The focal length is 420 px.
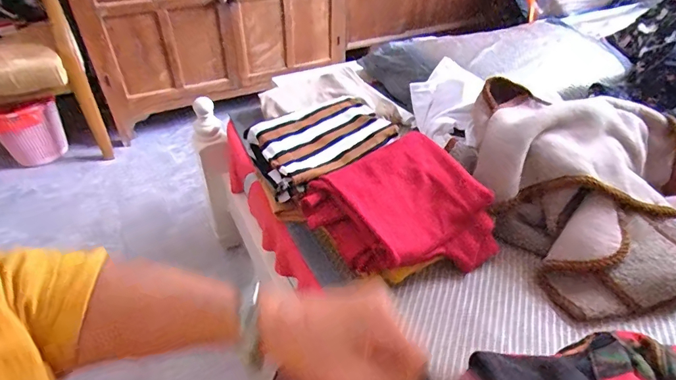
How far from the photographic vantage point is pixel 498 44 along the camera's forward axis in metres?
1.018

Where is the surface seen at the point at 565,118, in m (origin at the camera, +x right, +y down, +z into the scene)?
(0.382, -0.121, 0.703)

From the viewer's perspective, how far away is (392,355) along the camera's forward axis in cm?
28.5

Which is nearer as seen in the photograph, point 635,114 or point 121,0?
point 635,114

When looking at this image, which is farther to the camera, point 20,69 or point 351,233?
point 20,69

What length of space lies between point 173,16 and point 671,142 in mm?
1285

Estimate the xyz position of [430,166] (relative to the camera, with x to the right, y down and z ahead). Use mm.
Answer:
(142, -36, 643)

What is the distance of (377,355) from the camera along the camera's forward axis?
0.285 metres

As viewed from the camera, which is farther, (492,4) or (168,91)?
(492,4)

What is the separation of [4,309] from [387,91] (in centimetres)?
98.4

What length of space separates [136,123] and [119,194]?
11.91 inches

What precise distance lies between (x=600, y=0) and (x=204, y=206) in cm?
156.9

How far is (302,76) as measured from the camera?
1.007 meters

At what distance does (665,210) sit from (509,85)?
33.0 centimetres

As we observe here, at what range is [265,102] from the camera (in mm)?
945

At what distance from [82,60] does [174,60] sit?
0.860 ft

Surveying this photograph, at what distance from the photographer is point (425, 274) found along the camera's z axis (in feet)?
2.154

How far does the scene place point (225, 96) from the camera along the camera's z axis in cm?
166.8

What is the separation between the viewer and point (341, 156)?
735 millimetres

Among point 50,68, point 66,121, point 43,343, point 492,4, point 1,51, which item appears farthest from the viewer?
point 492,4

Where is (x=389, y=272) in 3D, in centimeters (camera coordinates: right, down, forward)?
(7.5, 12.0, 61.0)

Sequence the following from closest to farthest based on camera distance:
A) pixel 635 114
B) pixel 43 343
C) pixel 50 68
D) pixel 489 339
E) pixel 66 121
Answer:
1. pixel 43 343
2. pixel 489 339
3. pixel 635 114
4. pixel 50 68
5. pixel 66 121

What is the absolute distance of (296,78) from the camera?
1007 mm
